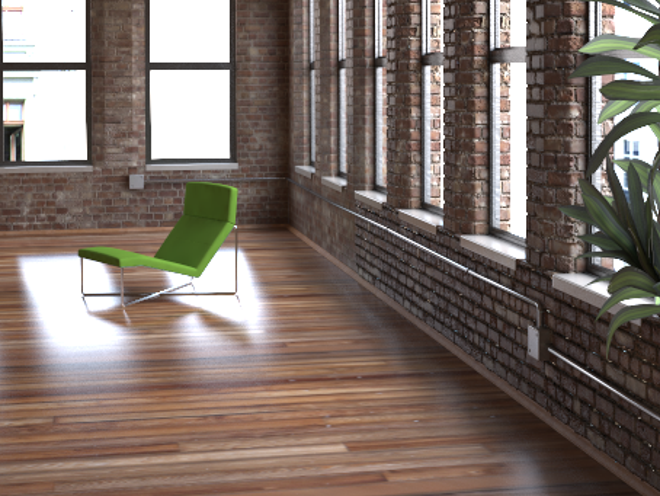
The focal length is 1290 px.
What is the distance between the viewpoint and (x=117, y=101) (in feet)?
43.1

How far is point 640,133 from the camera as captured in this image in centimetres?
528

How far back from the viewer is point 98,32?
1306 centimetres

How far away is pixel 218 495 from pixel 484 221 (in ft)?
9.37

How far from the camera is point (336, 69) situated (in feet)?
37.7

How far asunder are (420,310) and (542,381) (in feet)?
7.34

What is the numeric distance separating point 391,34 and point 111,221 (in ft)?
17.7

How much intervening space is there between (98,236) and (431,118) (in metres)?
5.45

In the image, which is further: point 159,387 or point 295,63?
point 295,63

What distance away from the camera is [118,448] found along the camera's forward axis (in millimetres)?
5638

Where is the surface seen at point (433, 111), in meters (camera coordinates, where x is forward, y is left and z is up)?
(8.41, -0.68, 0.90)

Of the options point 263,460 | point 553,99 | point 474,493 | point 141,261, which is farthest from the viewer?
point 141,261

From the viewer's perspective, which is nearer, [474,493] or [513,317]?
[474,493]

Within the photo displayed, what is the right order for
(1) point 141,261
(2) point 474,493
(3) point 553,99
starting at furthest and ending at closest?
1. (1) point 141,261
2. (3) point 553,99
3. (2) point 474,493

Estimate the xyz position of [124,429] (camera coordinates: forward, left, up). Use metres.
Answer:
(5.93, 0.93, -0.81)

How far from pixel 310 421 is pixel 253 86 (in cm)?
778

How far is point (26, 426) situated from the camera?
599 cm

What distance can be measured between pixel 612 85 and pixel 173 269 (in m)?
6.69

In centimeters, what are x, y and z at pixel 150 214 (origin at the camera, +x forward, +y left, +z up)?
(1337, 185, 35)

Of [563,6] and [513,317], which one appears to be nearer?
[563,6]

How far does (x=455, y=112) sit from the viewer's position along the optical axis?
7.34 metres

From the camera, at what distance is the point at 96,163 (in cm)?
1325

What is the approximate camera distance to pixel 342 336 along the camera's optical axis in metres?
7.96
